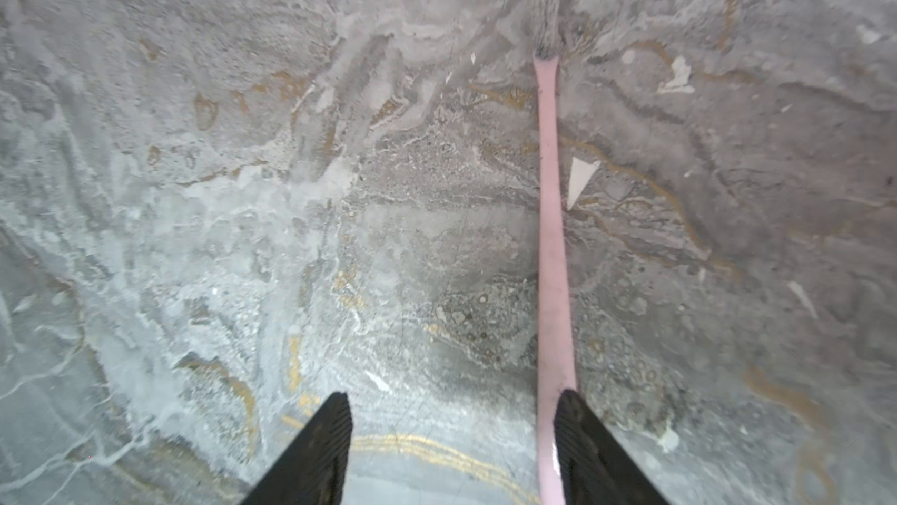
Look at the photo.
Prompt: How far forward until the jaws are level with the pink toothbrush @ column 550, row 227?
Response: 2.3 inches.

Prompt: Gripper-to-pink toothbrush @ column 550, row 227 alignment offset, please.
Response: Right: 1.4 inches, then up: 0.9 inches.

